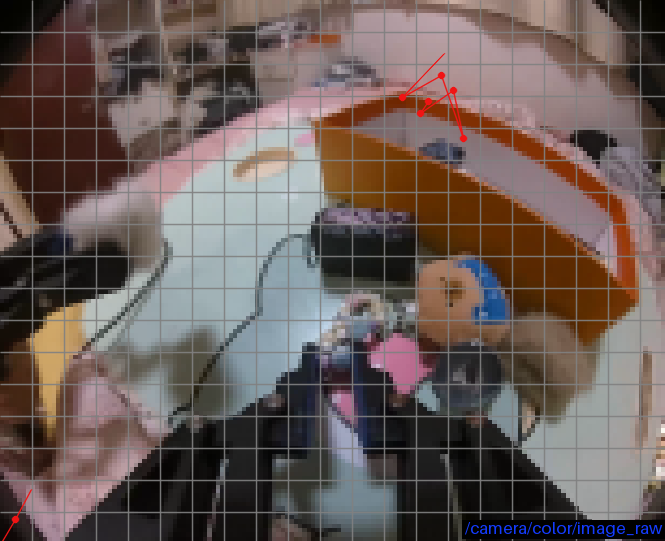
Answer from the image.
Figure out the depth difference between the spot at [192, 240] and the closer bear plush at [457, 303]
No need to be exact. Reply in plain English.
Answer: 4 in, approximately.
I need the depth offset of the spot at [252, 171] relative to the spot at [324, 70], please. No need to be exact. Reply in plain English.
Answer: Roughly -35 in.
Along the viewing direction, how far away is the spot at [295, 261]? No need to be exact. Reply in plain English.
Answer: I'd say 7 in.
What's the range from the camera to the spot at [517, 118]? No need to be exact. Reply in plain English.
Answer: Its depth is about 26 in.
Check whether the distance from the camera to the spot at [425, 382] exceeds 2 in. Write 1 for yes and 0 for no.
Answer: 1
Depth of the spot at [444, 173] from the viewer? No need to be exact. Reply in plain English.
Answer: It's 5 in away.
